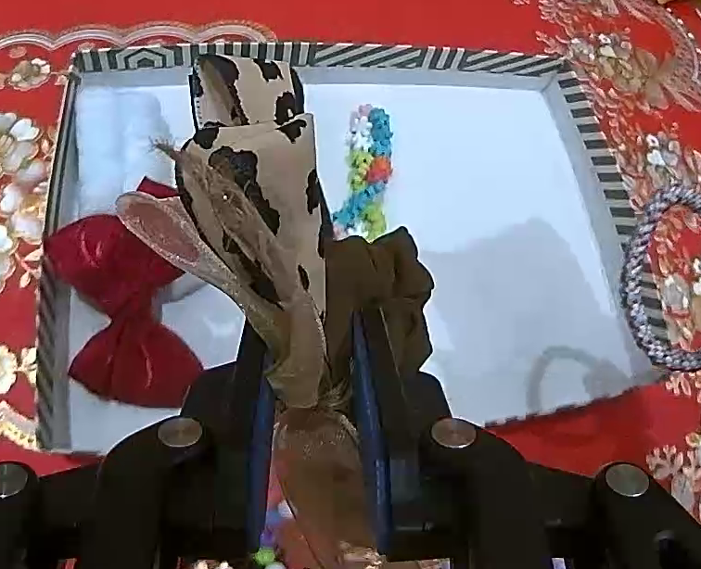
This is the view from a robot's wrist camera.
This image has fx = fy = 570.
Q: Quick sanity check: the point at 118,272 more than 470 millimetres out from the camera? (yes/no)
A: no
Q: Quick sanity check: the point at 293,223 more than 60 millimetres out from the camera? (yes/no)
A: yes
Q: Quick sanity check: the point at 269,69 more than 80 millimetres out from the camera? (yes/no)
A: yes
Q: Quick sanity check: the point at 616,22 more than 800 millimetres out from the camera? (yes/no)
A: no
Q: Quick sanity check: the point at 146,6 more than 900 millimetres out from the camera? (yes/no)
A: no
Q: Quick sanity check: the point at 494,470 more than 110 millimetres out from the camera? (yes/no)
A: no
